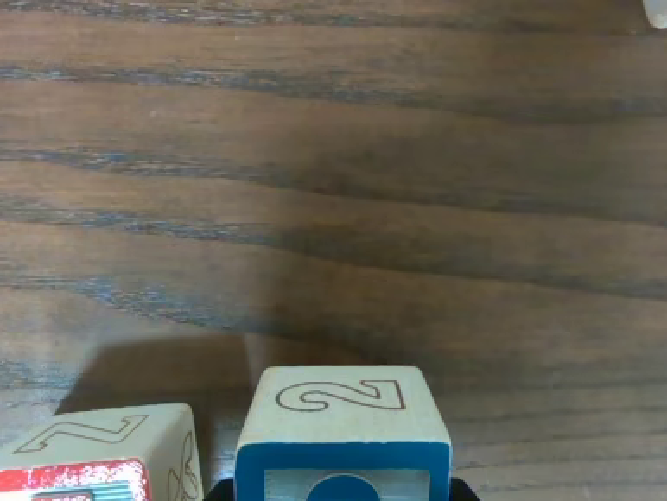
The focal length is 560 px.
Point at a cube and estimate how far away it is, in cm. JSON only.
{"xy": [344, 441], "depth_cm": 7.7}
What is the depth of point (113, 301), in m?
0.11
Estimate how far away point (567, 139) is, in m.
0.11
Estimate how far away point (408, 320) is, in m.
0.12
